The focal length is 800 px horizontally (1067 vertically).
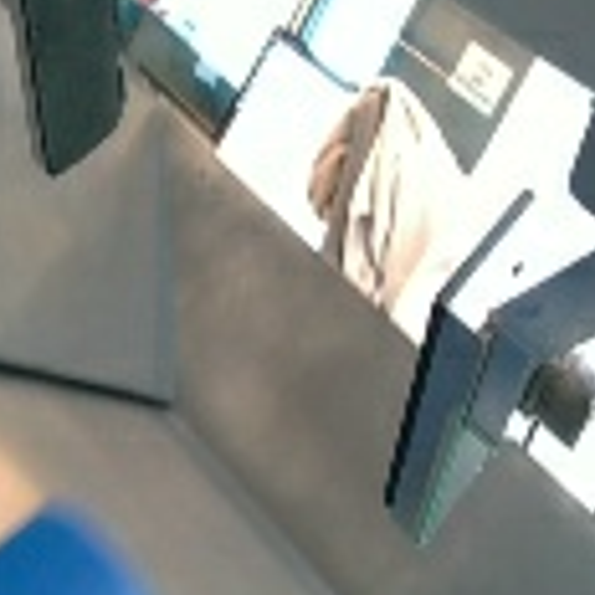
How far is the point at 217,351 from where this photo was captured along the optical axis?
0.64m

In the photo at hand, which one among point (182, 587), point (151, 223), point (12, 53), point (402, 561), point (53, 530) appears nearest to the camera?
point (53, 530)

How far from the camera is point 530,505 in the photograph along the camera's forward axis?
565 millimetres

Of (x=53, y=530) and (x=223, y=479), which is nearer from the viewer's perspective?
(x=53, y=530)

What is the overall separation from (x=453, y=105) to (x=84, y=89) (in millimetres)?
3307

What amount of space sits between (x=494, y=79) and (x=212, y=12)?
1.47m

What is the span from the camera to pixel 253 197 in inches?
26.39

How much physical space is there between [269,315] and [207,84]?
136.66 inches

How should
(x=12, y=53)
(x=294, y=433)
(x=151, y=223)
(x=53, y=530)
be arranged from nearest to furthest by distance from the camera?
(x=53, y=530) < (x=12, y=53) < (x=294, y=433) < (x=151, y=223)

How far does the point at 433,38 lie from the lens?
3.45 m

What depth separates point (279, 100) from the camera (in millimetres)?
2239

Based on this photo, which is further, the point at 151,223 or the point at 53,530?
the point at 151,223

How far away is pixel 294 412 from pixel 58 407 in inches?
7.84

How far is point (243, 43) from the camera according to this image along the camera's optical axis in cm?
399.1

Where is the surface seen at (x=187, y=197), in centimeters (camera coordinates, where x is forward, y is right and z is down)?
(68.4, -9.4, -6.2)

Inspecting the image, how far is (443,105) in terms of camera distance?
3372 millimetres

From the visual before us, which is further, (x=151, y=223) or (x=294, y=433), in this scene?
(x=151, y=223)

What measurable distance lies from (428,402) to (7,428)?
1.096ft

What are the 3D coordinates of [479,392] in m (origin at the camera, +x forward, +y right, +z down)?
(0.117, 0.025, 0.010)

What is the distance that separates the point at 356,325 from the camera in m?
0.62

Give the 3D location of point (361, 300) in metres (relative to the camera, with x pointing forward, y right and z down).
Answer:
(0.628, 0.047, 0.003)

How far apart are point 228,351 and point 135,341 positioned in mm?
78

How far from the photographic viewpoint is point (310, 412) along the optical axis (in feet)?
2.01
